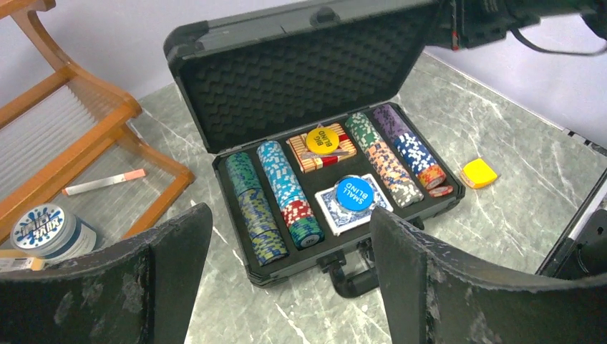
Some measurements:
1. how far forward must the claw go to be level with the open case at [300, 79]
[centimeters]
26.8 centimeters.
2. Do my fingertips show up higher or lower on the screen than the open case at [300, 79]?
Lower.
